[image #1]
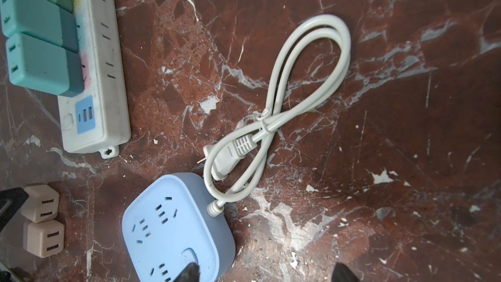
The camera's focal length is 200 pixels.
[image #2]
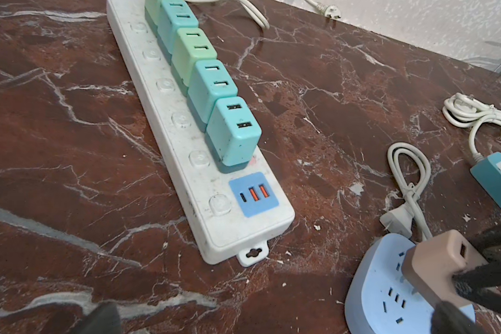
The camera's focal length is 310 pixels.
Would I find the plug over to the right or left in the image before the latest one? Left.
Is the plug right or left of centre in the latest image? Right.
